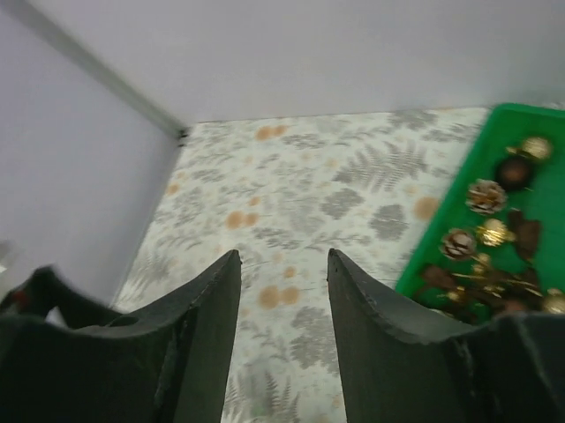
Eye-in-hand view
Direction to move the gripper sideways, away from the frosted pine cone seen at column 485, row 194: left.
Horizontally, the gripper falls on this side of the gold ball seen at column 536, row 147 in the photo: left
